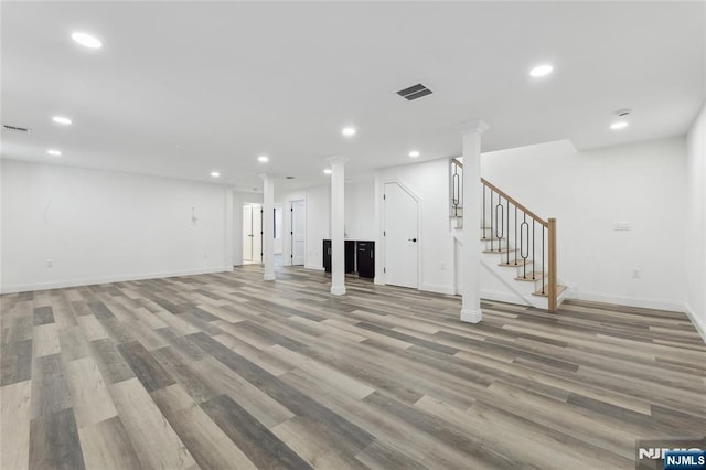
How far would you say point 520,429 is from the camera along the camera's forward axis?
1722 mm

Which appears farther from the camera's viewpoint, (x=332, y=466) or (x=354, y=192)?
(x=354, y=192)

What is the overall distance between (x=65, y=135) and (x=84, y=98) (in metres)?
1.78

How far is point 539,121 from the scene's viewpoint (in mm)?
3707

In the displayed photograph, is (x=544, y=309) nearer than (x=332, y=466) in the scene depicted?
No

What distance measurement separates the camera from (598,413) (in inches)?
73.9

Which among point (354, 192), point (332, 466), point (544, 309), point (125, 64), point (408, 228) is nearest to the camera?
point (332, 466)

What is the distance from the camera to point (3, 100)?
3.04 m

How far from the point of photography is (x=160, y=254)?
7488mm

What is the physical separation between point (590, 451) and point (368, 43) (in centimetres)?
286

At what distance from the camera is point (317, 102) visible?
10.3 ft

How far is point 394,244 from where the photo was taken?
6.36 m

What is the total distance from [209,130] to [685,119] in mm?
6157

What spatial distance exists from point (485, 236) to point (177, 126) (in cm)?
551

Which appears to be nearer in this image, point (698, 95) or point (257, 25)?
point (257, 25)

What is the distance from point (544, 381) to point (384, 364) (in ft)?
4.11

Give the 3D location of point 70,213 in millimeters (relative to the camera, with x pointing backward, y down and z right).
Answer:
(-6254, -461, -6070)

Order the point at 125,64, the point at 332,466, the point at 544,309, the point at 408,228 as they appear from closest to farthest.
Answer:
the point at 332,466
the point at 125,64
the point at 544,309
the point at 408,228

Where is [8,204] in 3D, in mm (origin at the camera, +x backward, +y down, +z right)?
(-5625, -585, -6652)

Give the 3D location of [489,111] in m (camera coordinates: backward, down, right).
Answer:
(-3.41, -1.44, 1.59)

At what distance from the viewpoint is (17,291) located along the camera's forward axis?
5.69m

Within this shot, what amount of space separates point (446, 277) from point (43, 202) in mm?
8247

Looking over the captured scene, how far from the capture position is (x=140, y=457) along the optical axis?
1.51 m
